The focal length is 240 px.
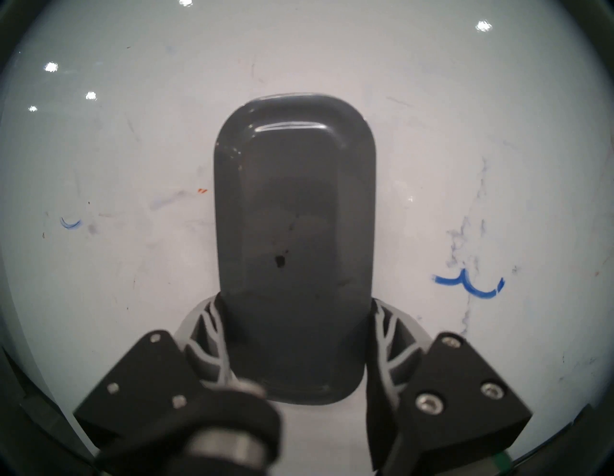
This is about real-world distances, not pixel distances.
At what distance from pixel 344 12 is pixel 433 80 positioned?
0.05 meters

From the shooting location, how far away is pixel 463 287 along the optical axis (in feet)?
0.34

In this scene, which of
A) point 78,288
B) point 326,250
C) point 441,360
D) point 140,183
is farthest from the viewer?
point 78,288

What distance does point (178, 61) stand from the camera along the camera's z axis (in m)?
0.09

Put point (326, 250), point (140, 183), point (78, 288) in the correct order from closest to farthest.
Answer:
1. point (326, 250)
2. point (140, 183)
3. point (78, 288)

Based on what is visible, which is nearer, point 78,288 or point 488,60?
point 488,60

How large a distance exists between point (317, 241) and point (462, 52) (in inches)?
4.00

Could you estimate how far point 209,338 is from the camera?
0.271 ft

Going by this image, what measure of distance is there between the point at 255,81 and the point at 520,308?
0.563 ft

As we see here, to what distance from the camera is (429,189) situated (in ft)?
0.32

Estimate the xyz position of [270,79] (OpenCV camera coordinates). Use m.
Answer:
(-0.014, -0.065, 0.093)

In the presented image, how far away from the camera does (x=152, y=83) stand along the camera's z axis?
0.10m

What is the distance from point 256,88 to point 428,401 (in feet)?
0.40

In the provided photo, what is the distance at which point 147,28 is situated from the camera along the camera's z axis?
9.1 cm

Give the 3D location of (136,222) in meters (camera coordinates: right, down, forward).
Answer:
(-0.088, -0.006, 0.115)

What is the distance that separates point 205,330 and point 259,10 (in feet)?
0.44

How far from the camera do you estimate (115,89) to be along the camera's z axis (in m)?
0.10

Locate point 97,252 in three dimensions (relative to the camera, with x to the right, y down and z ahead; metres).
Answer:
(-0.123, 0.011, 0.122)

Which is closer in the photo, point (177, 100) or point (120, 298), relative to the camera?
point (177, 100)

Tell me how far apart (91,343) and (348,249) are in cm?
19.8

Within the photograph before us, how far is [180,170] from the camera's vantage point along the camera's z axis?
106 millimetres

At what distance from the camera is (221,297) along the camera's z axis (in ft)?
0.33

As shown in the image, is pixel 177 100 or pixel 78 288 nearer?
pixel 177 100
